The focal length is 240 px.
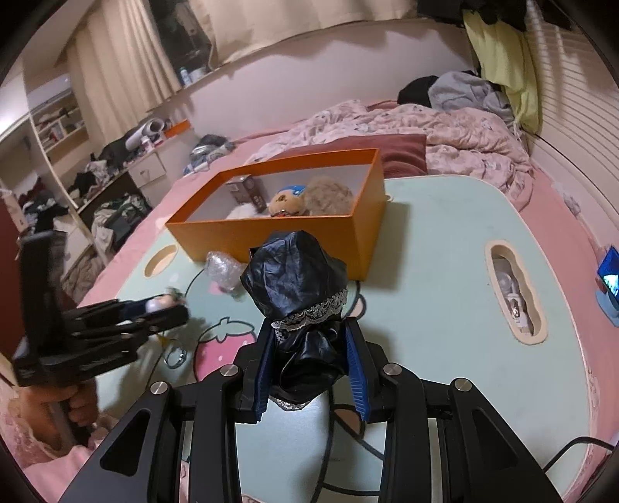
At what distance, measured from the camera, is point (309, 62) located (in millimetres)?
961

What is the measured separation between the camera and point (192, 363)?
0.604 ft

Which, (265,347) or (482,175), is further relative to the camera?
(482,175)

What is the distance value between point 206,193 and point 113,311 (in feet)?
0.694

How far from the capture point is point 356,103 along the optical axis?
0.969m

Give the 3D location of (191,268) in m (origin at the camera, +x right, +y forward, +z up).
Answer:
(-0.157, 0.291, -0.006)

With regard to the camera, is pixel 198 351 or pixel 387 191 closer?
pixel 198 351

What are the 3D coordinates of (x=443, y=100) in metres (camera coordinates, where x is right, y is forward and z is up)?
(0.603, 0.758, 0.730)

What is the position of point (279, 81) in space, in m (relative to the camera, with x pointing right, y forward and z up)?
(-0.173, 1.070, 1.048)

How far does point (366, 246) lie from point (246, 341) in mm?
126

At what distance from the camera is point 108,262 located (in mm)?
1362

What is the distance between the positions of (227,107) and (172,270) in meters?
1.416

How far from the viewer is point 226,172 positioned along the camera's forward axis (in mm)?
323

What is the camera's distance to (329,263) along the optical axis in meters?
0.102

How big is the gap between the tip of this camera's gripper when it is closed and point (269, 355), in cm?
4.4

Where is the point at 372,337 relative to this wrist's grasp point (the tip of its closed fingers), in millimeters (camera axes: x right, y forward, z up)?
(44, 30, -16)

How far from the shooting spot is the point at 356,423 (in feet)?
0.393

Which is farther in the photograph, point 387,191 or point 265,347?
point 387,191

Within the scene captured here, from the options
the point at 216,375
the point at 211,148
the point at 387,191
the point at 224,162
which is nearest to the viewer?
the point at 216,375

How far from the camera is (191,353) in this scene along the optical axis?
19.2 cm

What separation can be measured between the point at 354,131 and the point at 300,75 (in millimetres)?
833

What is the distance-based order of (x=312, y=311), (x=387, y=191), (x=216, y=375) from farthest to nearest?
(x=387, y=191) → (x=312, y=311) → (x=216, y=375)

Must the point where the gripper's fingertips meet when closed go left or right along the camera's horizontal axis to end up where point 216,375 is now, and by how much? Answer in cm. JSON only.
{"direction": "left", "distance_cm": 3.3}

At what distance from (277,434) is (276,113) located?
1.516m

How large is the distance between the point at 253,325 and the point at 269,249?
0.393 feet

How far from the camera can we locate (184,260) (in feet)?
1.028

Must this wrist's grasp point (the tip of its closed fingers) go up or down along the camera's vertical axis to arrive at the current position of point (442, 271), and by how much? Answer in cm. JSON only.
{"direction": "up", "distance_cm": 3.0}
